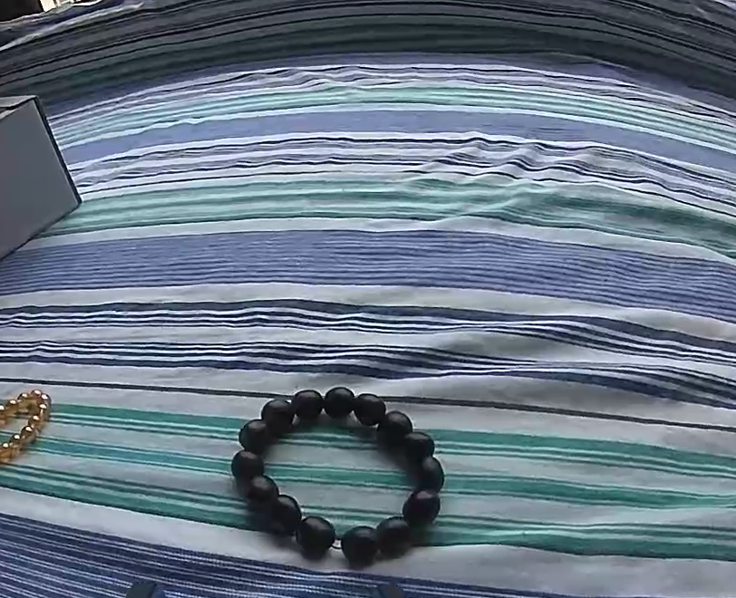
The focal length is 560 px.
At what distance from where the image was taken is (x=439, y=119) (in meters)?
0.442

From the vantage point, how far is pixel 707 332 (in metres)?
0.242

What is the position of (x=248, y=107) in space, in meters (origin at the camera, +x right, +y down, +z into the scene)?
(-0.104, -0.188, 0.507)

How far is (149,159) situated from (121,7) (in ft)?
1.215

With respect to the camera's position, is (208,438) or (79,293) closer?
(208,438)

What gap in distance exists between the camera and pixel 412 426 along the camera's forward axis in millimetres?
207

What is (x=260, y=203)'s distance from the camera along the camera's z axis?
0.351 metres

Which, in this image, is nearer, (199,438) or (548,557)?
(548,557)

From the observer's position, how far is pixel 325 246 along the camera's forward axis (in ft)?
1.000

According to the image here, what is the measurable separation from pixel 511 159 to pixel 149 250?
24.6 centimetres

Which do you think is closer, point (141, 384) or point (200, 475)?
point (200, 475)

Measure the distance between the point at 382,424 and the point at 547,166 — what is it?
24.9 centimetres

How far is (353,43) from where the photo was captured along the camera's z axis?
2.074ft

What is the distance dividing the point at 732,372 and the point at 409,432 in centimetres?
16.1

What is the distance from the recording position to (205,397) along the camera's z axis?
8.86 inches

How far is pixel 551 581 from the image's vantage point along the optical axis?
0.155m

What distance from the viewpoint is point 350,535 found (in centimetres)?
16.7

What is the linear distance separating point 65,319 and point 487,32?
559mm

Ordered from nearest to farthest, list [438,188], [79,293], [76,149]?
[79,293]
[438,188]
[76,149]

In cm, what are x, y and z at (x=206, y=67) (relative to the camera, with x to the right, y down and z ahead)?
(-18.9, -31.0, 66.0)

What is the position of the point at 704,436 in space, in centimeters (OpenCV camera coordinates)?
(14.1, 4.5, 19.5)

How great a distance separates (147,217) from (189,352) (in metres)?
0.154

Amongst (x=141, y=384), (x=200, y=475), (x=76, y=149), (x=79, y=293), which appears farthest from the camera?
(x=76, y=149)
